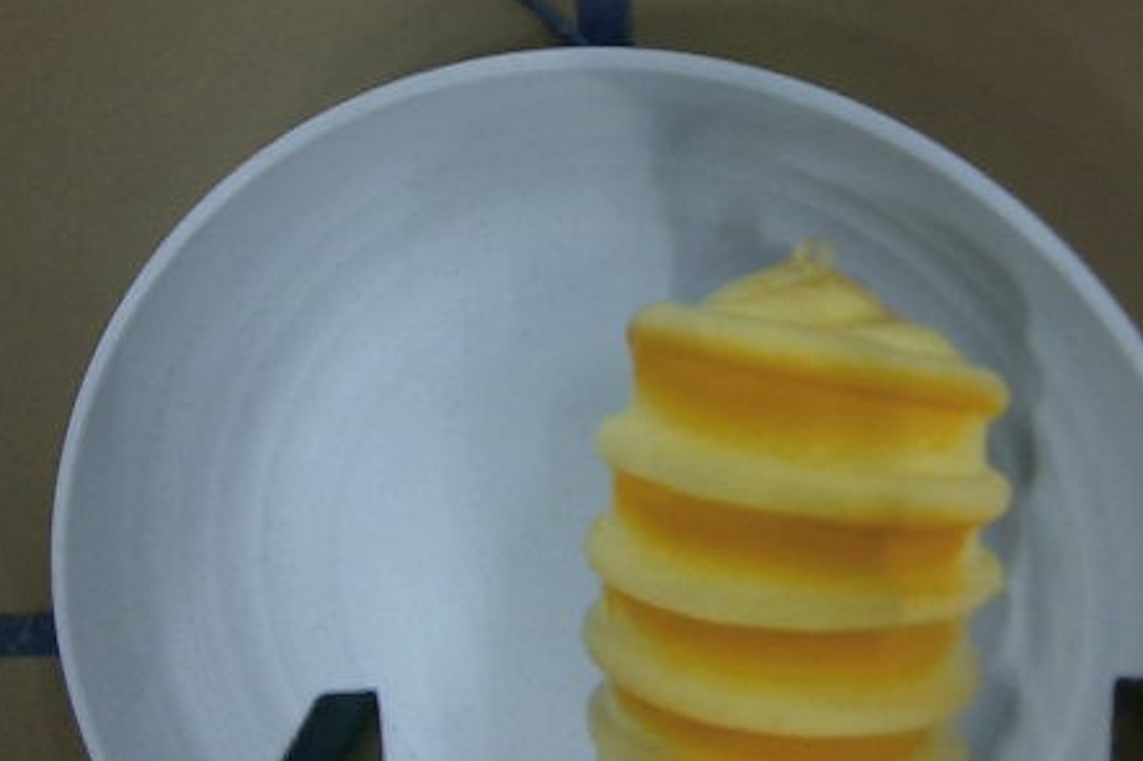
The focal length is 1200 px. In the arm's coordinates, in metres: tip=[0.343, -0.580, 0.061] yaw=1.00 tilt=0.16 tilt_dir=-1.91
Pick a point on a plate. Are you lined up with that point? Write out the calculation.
Plate: pixel (331, 478)
Going straight down, the gripper lands at: (742, 695)
Error right in the image ≈ -0.081 m
Error up in the image ≈ 0.013 m
Image right, in the arm's axes = (cos(yaw), sin(yaw)) = (cos(1.00), sin(1.00)) = (0.540, 0.841)
Image up, in the arm's axes = (-sin(yaw), cos(yaw)) = (-0.841, 0.540)
Move = error right × image right + error up × image up = -0.081 × (0.540, 0.841) + 0.013 × (-0.841, 0.540) = (-0.055, -0.061) m
New position = tip + move = (0.343, -0.580) + (-0.055, -0.061) = (0.288, -0.641) m
Length of the move = √((-0.055)² + (-0.061)²) = 0.082 m
Lined up (within 0.02 m)? 0.082 ≥ 0.02, so no
